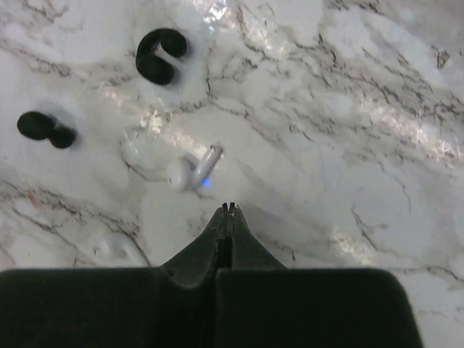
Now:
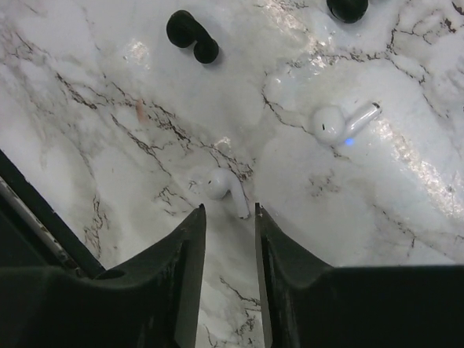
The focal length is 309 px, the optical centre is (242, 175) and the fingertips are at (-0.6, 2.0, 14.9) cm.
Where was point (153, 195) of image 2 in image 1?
[68, 267]
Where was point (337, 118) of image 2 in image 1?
[179, 169]
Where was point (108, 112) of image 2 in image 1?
[9, 206]
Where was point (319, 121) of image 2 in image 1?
[168, 174]
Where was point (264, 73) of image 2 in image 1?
[118, 142]
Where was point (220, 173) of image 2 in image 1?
[108, 239]
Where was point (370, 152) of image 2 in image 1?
[227, 187]
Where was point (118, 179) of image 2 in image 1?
[36, 261]
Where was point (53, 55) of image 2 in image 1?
out of view
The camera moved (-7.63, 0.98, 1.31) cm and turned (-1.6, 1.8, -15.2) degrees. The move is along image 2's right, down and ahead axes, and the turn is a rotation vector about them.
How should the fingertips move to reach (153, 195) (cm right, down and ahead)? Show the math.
Same point in image 1: (68, 267)
Lens distortion: small
Corrected for the turn = (68, 267) rotated by (1.6, -1.8, 15.2) degrees = (39, 209)
Parallax in x = 39 - 153 = -114 px
Pixels from centre = 39 - 242 = -203 px
Depth = (focal length * move right - pixels from centre * move ahead) / parallax = (309 * (-7.63) - (-203) * 1.31) / (-114) = (-2357.67 - (-265.93)) / (-114) = -2091.74 / (-114) = 18.3 cm
Right of the camera = (x - centre x) * depth / focal length = (153 - 242) * 18.3 / 309 = -5.3 cm
Down from the camera = (y - centre y) * depth / focal length = (195 - 175) * 18.3 / 309 = 1.2 cm
From the fingertips = (right, down, depth) - fingertips = (-5.3, 1.2, 18.3) - (-0.6, 2.0, 14.9) = (-4.7, -0.8, 3.4) cm
Between the fingers? no
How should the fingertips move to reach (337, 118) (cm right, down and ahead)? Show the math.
Same point in image 1: (179, 169)
Lens distortion: small
Corrected for the turn = (179, 169) rotated by (1.6, -1.8, 15.2) degrees = (174, 143)
Parallax in x = 174 - 337 = -163 px
Pixels from centre = 174 - 242 = -68 px
Depth = (focal length * move right - pixels from centre * move ahead) / parallax = (309 * (-7.63) - (-68) * 1.31) / (-163) = (-2357.67 - (-89.08)) / (-163) = -2268.59 / (-163) = 13.9 cm
Right of the camera = (x - centre x) * depth / focal length = (337 - 242) * 13.9 / 309 = 4.3 cm
Down from the camera = (y - centre y) * depth / focal length = (118 - 175) * 13.9 / 309 = -2.6 cm
From the fingertips = (right, down, depth) - fingertips = (4.3, -2.6, 13.9) - (-0.6, 2.0, 14.9) = (4.9, -4.6, -1.0) cm
Between the fingers? no
